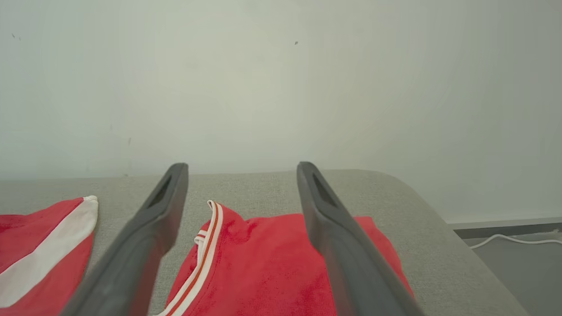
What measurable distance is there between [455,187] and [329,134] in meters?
0.360

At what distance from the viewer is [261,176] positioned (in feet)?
1.540

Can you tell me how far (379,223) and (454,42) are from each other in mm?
426

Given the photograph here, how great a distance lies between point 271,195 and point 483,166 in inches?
22.90

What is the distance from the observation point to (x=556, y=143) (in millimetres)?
698

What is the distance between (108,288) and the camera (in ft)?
0.194

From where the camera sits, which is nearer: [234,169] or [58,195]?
[58,195]

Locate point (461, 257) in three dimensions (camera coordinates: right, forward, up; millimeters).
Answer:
(202, 333, -112)

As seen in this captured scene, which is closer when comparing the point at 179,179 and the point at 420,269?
the point at 179,179

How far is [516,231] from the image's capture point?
0.809 meters

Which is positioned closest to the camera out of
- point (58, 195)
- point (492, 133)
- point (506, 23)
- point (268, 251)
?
point (268, 251)

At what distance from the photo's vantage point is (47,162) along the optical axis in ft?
1.908

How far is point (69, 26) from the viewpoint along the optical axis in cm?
46.4

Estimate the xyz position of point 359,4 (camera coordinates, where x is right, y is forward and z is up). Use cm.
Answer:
(14.7, 51.2, 28.7)

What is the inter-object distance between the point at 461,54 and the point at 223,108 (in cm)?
49.7

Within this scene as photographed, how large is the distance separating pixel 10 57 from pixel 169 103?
332mm

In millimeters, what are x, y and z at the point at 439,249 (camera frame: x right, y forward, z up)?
(180, 340, -105)

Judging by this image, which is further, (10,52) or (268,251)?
(10,52)

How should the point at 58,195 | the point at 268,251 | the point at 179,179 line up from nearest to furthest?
the point at 179,179, the point at 268,251, the point at 58,195

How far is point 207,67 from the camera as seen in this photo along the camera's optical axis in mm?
529

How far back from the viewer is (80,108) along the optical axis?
0.536 m

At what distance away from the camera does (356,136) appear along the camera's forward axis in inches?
24.86

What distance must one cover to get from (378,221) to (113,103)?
54.2 centimetres
